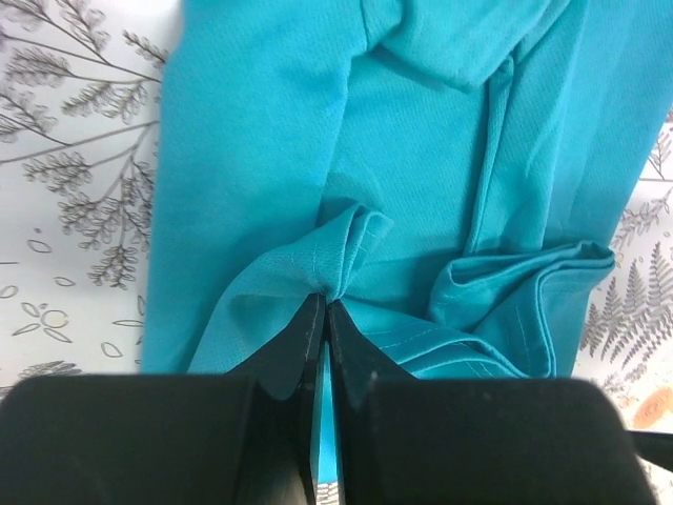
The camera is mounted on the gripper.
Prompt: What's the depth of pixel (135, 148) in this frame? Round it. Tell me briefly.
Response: Approximately 14 cm.

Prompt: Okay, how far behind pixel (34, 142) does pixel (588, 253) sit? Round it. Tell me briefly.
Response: About 8 cm.

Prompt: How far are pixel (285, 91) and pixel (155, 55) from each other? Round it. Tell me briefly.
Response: About 4 cm apart.

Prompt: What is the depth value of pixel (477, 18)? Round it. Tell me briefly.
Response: 14 cm, roughly.

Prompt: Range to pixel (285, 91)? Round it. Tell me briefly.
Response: Looks like 14 cm.

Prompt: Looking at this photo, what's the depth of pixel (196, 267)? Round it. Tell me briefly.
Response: 16 cm.

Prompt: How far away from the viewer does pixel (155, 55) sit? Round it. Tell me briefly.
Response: 13 cm from the camera.

